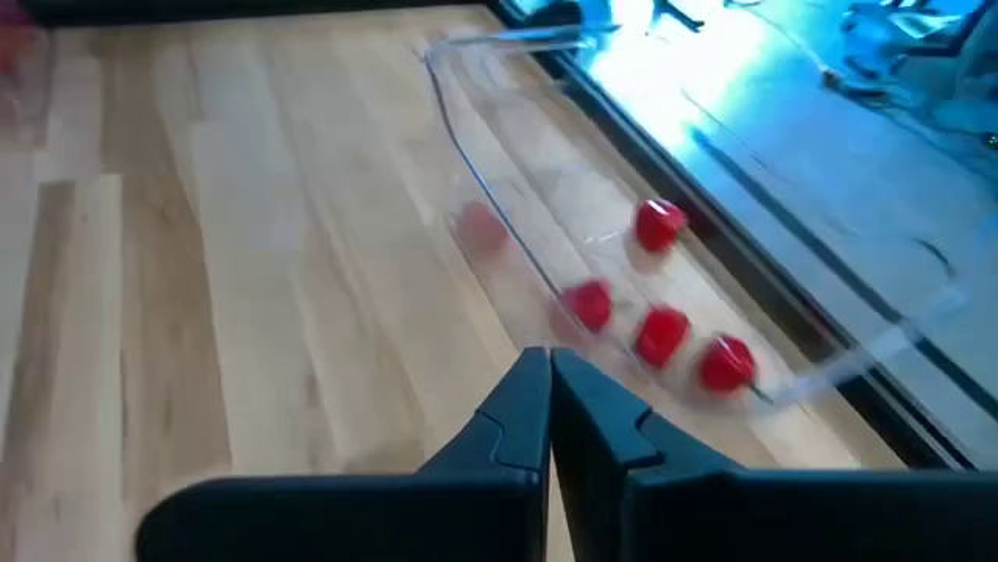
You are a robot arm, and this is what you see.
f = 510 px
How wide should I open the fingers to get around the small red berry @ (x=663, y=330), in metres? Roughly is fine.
The small red berry @ (x=663, y=330): about 0.02 metres.

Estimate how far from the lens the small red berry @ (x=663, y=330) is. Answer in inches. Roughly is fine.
Roughly 11 inches from the viewpoint.

